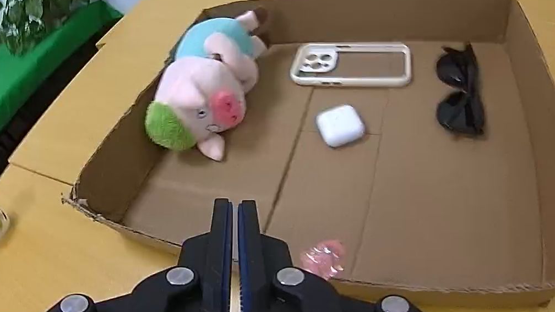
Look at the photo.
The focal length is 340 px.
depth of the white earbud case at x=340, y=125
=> 13.0 in
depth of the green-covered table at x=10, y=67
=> 44.5 in
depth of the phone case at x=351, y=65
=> 16.2 in
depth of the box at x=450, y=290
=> 5.5 in
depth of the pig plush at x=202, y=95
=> 13.7 in
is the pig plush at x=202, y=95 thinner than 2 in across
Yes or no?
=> No
